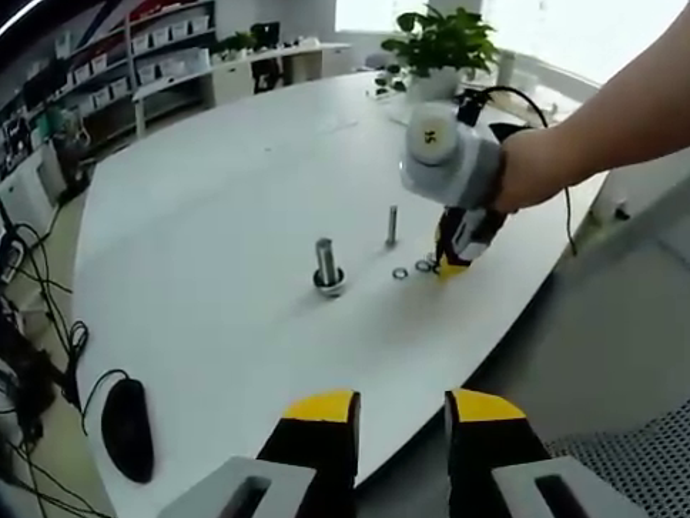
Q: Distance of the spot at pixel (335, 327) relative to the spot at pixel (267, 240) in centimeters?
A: Somewhere around 17.6 centimeters.
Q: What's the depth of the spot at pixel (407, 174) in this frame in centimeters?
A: Its depth is about 22.4 centimeters.
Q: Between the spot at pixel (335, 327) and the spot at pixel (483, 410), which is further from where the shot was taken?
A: The spot at pixel (335, 327) is deeper.
